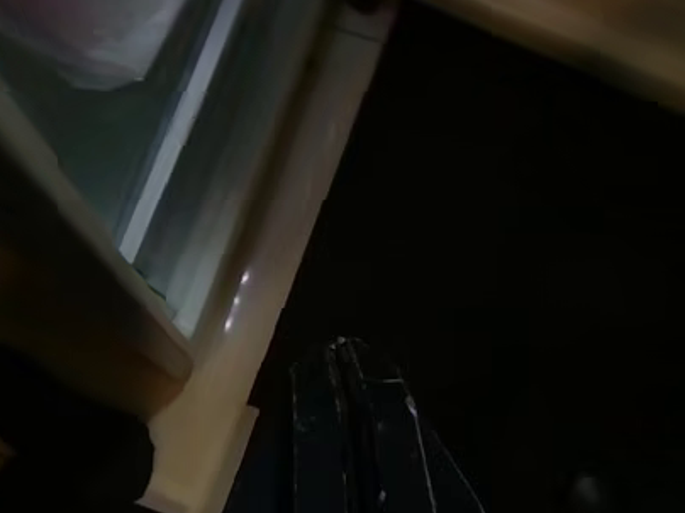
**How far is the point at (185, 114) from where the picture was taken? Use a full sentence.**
The depth of the point at (185, 114) is 39.8 centimeters.

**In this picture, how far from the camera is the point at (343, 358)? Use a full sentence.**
The camera is separated from the point at (343, 358) by 9.7 centimeters.

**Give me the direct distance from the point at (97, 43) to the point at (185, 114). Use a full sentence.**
Measured point to point, the point at (97, 43) and the point at (185, 114) are 6.2 centimeters apart.

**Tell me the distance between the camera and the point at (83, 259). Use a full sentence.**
The camera sees the point at (83, 259) at a depth of 25.0 centimeters.

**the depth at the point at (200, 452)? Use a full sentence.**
The photo places the point at (200, 452) at a depth of 61.2 centimeters.

